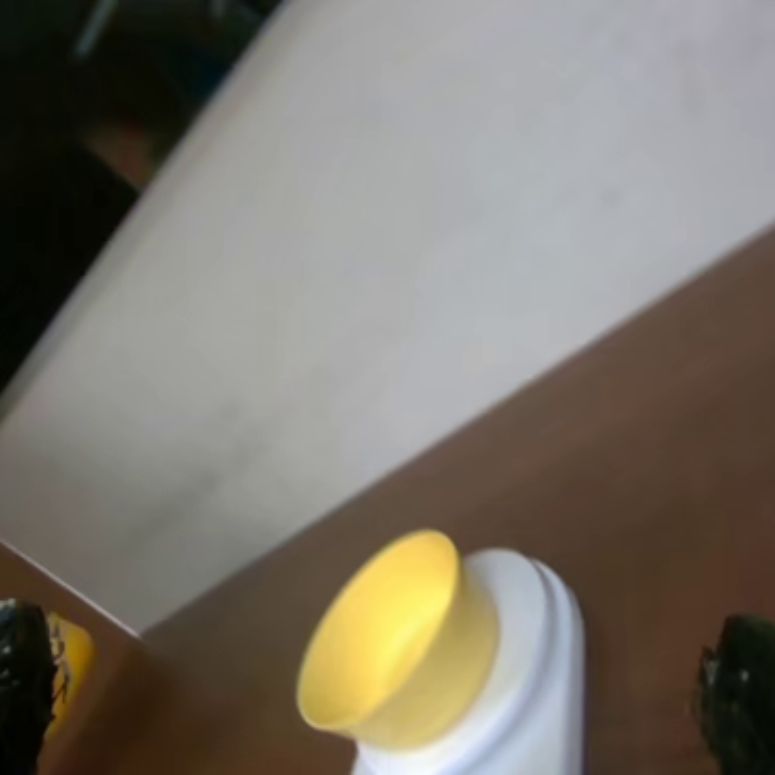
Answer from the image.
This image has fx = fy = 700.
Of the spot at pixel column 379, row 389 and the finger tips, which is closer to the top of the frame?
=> the spot at pixel column 379, row 389
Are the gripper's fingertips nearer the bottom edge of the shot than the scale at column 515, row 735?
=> no
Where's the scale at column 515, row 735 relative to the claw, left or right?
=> right
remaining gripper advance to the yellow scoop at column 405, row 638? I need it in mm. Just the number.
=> 249
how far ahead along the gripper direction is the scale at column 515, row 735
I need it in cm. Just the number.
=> 15.6
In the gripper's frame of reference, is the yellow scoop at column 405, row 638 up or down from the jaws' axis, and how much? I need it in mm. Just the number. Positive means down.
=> 243
